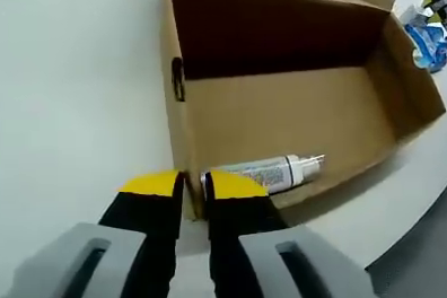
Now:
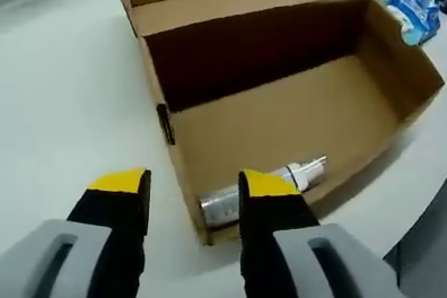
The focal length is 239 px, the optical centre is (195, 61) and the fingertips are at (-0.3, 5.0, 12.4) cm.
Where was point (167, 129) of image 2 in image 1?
[178, 86]
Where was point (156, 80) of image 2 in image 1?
[176, 35]
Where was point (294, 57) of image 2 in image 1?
[307, 53]
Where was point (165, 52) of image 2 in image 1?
[188, 12]
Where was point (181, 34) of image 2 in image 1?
out of view
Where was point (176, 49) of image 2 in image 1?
[200, 12]
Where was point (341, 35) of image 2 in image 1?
[355, 45]
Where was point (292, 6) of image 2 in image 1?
out of view
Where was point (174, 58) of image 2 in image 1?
[195, 22]
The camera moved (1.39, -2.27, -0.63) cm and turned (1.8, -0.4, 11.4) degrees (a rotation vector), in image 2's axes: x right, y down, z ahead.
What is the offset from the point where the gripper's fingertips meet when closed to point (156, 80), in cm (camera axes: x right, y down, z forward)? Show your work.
In image 1: (176, 35)
Lens distortion: small
With the camera's turn undone = (176, 35) rotated by (-1.8, 0.4, -11.4) degrees = (174, 47)
Parallax in y = 47 - 80 = -33 px
Pixels from centre = 47 - 61 = -14 px
Depth = (focal length * move down - pixels from centre * move ahead) / parallax = (239 * (-2.27) - (-14) * (-0.63)) / (-33) = (-542.53 - 8.82) / (-33) = -551.35 / (-33) = 16.7 cm
Right of the camera = (x - centre x) * depth / focal length = (156 - 195) * 16.7 / 239 = -2.7 cm
Down from the camera = (y - centre y) * depth / focal length = (80 - 61) * 16.7 / 239 = 1.3 cm
Offset = (right, down, depth) - fingertips = (-2.7, 1.3, 16.7) - (-0.3, 5.0, 12.4) = (-2.4, -3.7, 4.3) cm
Is that point where the fingertips would close? no
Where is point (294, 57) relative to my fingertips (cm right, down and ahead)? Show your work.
In image 1: (307, 53)
Lens distortion: too large to triangulate
Depth by eye ~ 26.8 cm
Right of the camera ~ 11.7 cm
Down from the camera ~ -0.5 cm
Offset = (right, down, depth) - fingertips = (11.7, -0.5, 26.8) - (-0.3, 5.0, 12.4) = (12.0, -5.5, 14.4) cm
Is that point where the fingertips would close? no
